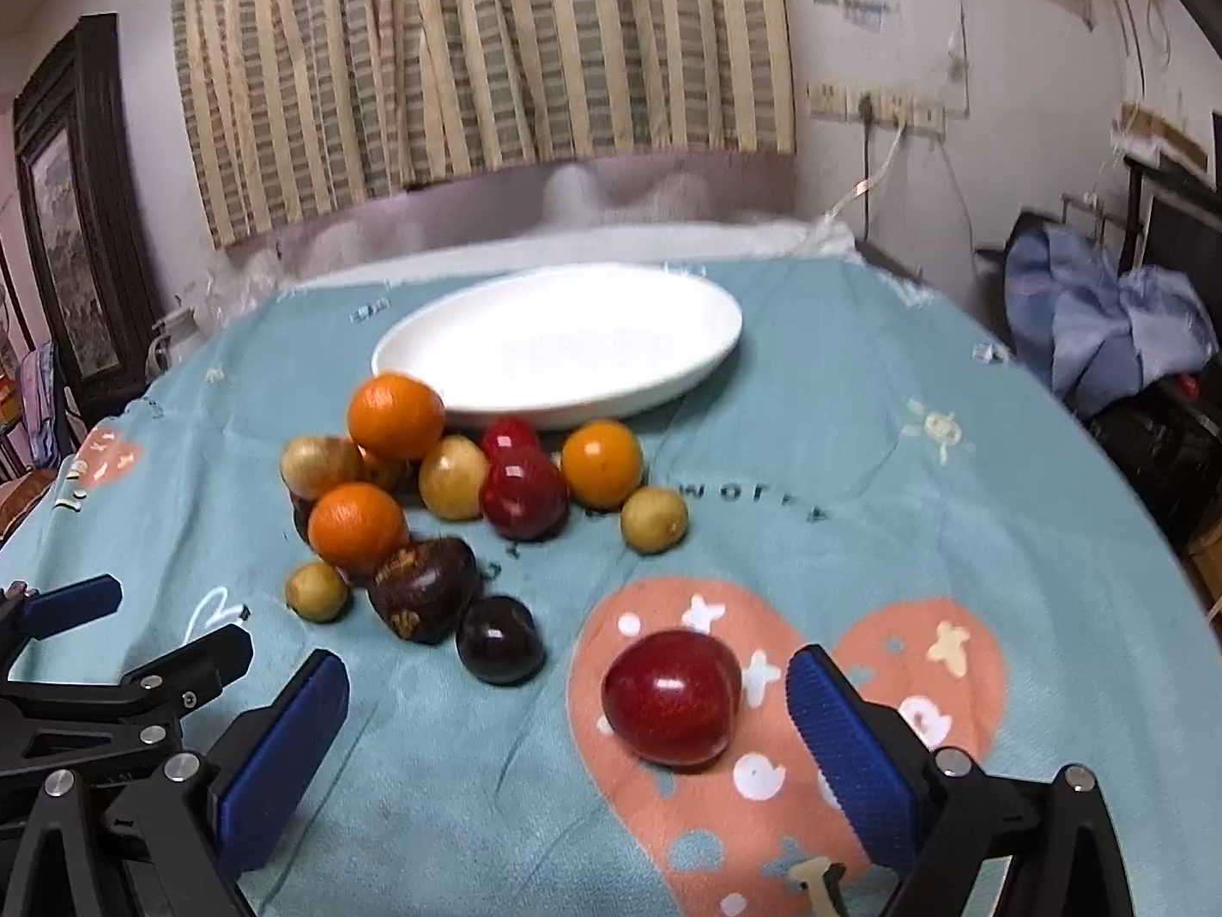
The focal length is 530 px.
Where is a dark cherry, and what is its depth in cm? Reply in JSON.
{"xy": [499, 640], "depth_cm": 17.1}
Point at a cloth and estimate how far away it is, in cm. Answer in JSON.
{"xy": [894, 501], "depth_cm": 20.2}
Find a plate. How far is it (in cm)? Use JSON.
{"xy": [556, 346], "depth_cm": 38.1}
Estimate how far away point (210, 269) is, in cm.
105.0
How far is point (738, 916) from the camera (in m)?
0.102
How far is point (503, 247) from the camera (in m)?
0.668
